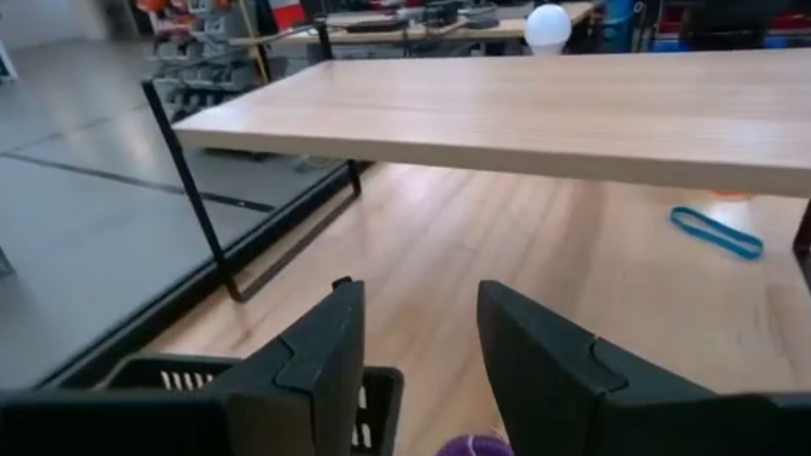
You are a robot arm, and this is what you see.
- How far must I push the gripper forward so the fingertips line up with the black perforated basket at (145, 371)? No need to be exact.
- Roughly 11 cm.
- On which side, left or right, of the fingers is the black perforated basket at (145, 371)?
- Left.
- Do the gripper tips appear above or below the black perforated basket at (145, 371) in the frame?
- Above.
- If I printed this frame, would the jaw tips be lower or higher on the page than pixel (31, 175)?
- Lower.
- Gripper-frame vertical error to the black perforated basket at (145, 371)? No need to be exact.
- Down: 11 cm.
